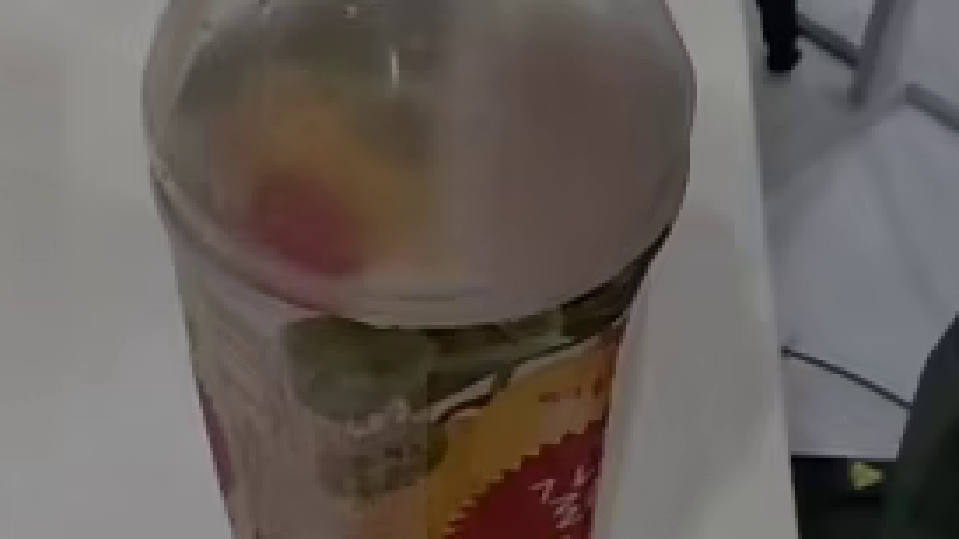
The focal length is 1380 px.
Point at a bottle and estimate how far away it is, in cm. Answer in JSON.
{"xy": [418, 148], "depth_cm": 14.5}
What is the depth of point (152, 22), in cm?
42.3
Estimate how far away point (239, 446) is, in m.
0.190
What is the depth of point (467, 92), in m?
0.144
